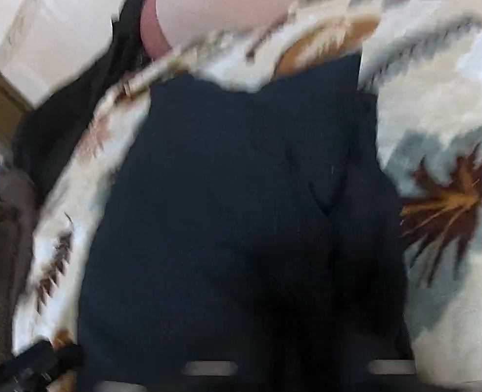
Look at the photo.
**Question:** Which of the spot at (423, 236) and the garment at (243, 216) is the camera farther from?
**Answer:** The farther one is the garment at (243, 216).

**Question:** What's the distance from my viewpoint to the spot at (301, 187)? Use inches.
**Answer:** Roughly 6.5in.

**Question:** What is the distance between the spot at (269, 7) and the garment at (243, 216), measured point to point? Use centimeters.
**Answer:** roughly 42.2cm

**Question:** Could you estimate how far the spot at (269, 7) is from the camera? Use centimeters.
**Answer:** Close to 43.2cm.

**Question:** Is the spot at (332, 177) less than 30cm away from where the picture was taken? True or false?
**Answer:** true

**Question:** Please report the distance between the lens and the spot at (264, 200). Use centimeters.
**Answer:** Its depth is about 17.0cm.

